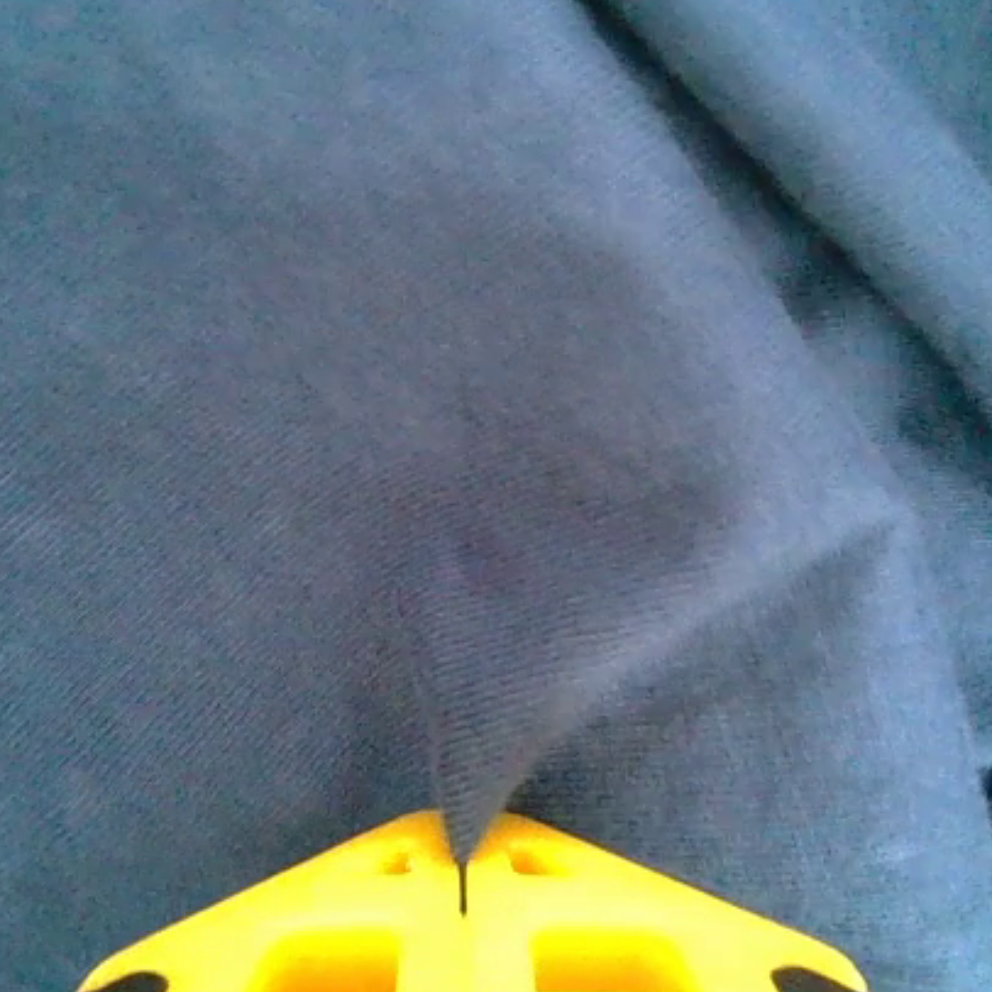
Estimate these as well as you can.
1. Is the navy fabric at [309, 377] on the left or right of the gripper as seen in the photo?
Left, as far as I can tell.
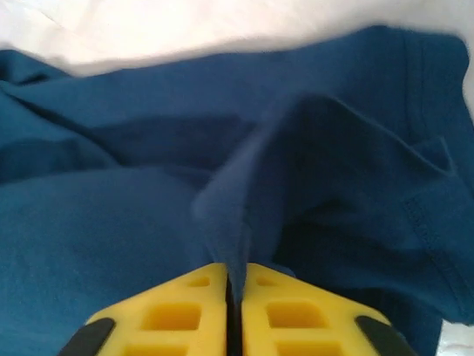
2. Is the fabric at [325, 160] on the left or right of the gripper as seen in the photo?
Right, as far as I can tell.
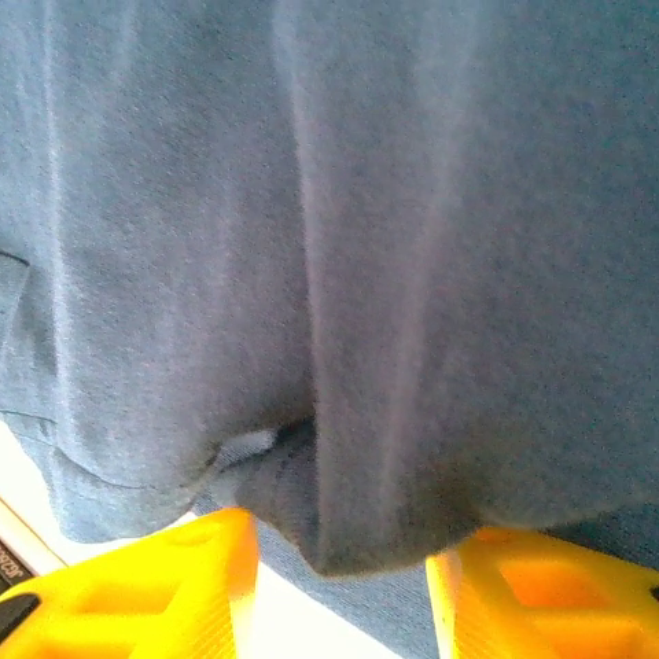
3. Is the fabric at [452, 246] on the left or right of the gripper as seen in the photo?
Right, as far as I can tell.
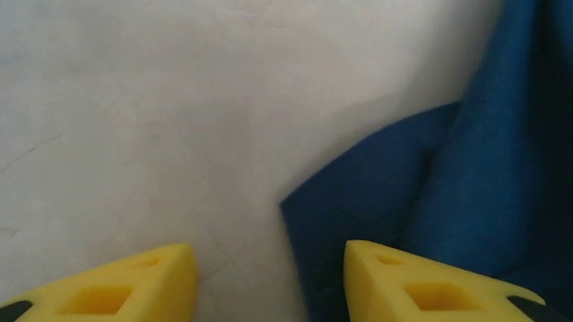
4. Is the navy fabric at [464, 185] on the left or right of the gripper as seen in the photo?
Right, as far as I can tell.
